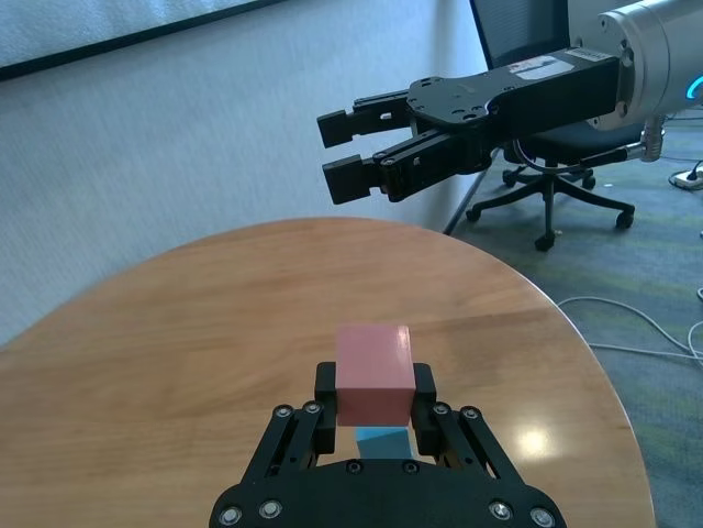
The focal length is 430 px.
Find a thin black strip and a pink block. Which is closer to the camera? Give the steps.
Thin black strip: pixel (42, 63), depth: about 43.8 cm
Pink block: pixel (375, 376), depth: about 15.9 cm
Comparison: 15.9 < 43.8
Answer: pink block
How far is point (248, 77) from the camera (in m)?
0.72
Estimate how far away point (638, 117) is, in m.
0.22
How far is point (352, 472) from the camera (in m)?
0.11
